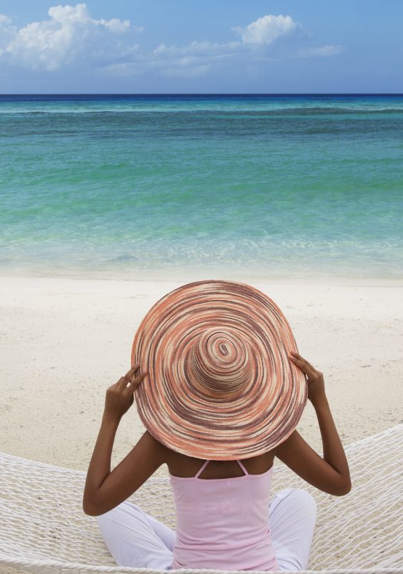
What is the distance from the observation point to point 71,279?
6216 mm

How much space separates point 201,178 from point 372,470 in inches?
439

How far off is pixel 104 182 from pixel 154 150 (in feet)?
17.1

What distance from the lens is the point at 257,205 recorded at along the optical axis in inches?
404

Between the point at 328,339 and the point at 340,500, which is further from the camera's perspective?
the point at 328,339

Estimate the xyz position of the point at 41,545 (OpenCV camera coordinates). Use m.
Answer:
(-0.43, 0.70, 1.76)

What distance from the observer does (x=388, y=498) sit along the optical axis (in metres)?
1.99

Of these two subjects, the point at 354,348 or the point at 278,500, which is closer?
the point at 278,500

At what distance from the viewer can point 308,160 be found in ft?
50.8

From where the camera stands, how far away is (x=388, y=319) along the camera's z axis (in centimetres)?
417

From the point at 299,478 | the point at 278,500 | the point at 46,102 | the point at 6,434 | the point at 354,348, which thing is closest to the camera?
the point at 278,500

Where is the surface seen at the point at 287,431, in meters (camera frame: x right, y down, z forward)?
(0.18, 0.30, 1.34)

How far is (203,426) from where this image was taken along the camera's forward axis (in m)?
1.33

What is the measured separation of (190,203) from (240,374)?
9338 millimetres

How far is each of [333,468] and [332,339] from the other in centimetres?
242

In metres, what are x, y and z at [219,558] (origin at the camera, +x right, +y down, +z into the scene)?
(0.04, 0.58, 1.40)

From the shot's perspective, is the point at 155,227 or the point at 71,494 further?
the point at 155,227

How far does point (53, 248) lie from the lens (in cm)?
765

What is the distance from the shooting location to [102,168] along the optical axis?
46.6ft

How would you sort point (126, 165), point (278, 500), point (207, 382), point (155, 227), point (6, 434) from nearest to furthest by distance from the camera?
1. point (207, 382)
2. point (278, 500)
3. point (6, 434)
4. point (155, 227)
5. point (126, 165)

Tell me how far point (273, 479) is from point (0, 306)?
2.84 m

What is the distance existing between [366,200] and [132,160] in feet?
22.6

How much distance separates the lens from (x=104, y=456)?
1.37m
